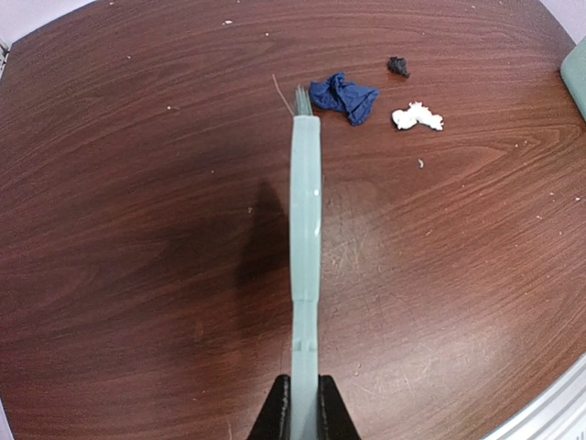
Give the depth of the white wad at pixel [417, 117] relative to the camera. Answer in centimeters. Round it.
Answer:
The camera is 29 cm from the white wad at pixel [417, 117].
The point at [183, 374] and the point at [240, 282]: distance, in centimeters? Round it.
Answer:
I'd say 9 cm.
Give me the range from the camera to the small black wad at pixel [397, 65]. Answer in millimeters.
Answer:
The small black wad at pixel [397, 65] sits about 301 mm away.
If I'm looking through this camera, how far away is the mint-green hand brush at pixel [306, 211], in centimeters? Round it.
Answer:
The mint-green hand brush at pixel [306, 211] sits about 10 cm away.
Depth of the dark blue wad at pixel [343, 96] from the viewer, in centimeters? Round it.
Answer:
Depth: 28 cm.
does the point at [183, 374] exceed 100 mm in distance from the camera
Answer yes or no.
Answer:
Yes
